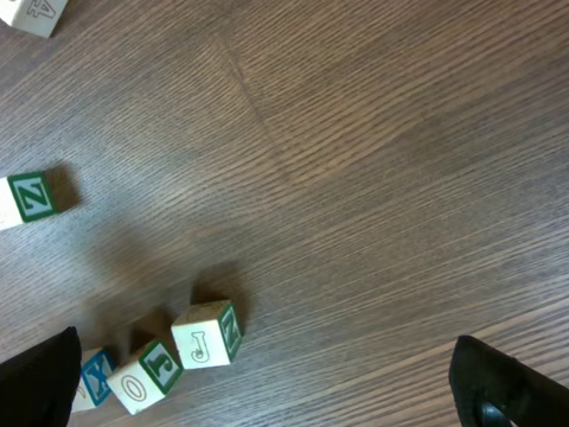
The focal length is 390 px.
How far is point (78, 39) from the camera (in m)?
0.231
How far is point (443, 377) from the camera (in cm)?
22.7
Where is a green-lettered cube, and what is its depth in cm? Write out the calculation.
Pixel: (12, 201)
Opposite edges: (5, 178), (20, 223)
Apparent size = √((20 - 5)² + (223 - 178)²) = 47 px
Real size ≈ 2.8 cm
Depth = focal length × real size / apparent size = 390 × 2.8 / 47 = 23.2 cm
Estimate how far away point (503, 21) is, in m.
0.187
